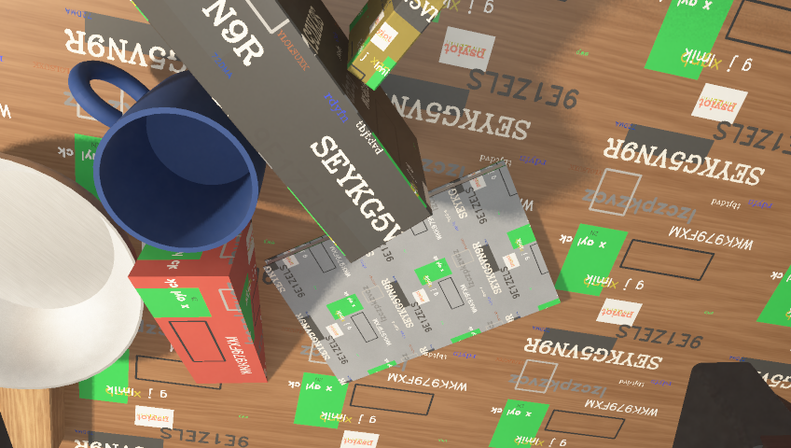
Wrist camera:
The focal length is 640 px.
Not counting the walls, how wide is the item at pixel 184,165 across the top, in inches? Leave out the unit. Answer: 3.0
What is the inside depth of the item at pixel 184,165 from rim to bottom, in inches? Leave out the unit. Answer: 2.8
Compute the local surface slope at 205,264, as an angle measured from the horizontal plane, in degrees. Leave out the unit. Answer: 90
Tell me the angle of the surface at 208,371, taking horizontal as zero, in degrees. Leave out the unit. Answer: 28
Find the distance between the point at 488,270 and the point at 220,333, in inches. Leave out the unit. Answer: 7.3
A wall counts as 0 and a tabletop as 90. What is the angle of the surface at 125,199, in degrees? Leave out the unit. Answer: 1
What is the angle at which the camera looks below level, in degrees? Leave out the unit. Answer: 61
